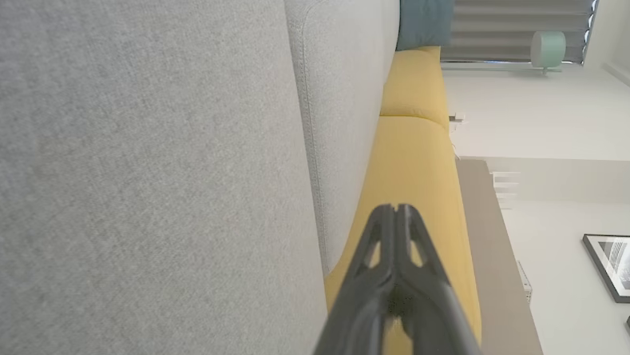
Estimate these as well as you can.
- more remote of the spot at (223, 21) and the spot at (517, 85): the spot at (517, 85)
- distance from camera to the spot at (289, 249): 37.8cm
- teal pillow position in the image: (425, 11)
